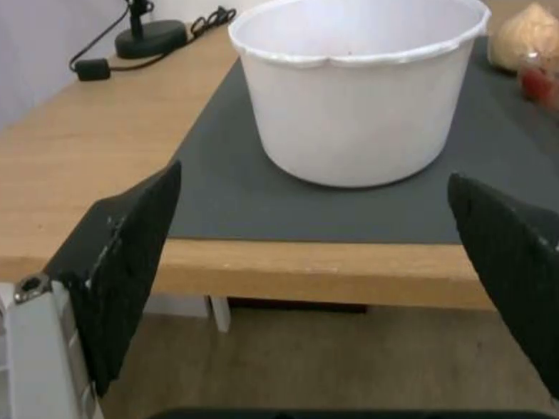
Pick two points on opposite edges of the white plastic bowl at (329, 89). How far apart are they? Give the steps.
True size ~ 17.2 cm
Edge pixels: (251, 100), (465, 72)
Size in the image = sqrt((465 - 251)**2 + (100 - 72)**2) = 216 px
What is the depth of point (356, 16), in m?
0.404
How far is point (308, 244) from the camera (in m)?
0.255
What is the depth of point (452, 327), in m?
1.089
